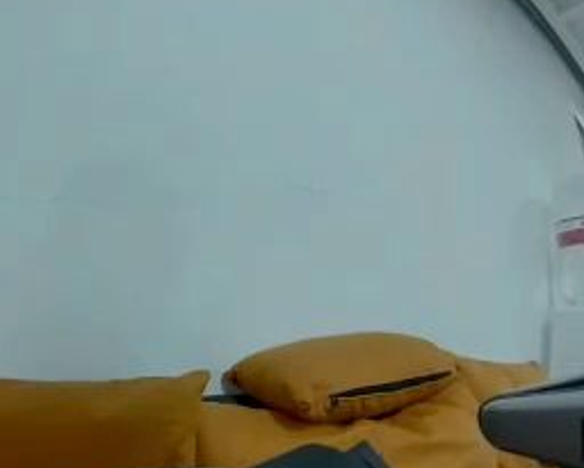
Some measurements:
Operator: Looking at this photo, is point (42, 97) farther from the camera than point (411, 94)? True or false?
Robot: false
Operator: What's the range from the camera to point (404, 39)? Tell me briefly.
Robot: About 100.6 centimeters from the camera.
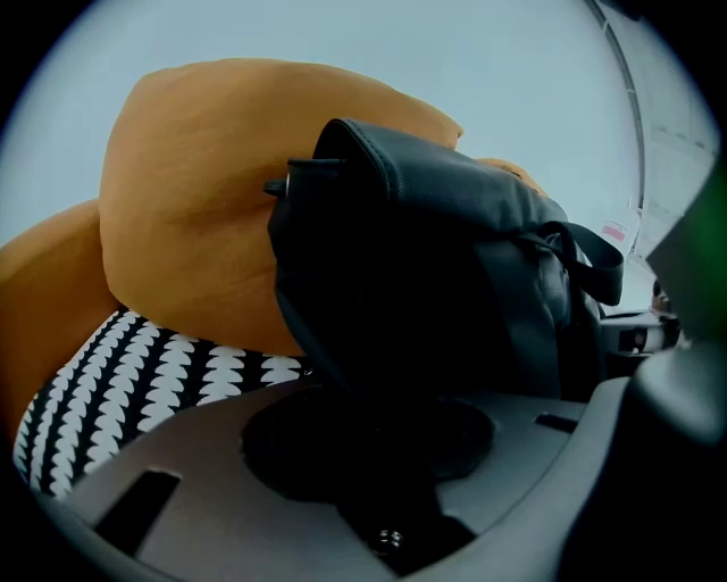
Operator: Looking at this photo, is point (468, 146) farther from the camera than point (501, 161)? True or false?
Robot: true
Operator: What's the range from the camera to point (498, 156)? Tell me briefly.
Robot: About 30.9 centimeters from the camera.
